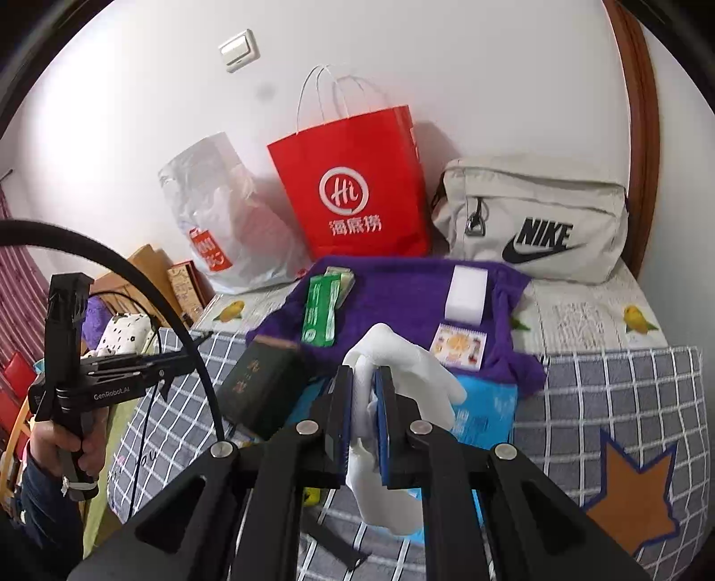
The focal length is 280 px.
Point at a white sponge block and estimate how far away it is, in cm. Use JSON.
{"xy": [468, 289], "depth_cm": 34.9}
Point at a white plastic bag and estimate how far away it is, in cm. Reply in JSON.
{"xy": [244, 246], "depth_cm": 45.6}
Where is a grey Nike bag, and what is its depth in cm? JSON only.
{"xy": [547, 216], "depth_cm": 32.2}
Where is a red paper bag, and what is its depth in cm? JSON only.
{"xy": [351, 176], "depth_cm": 39.8}
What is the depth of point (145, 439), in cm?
30.8
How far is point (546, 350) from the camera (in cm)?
28.6
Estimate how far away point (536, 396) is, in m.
0.244
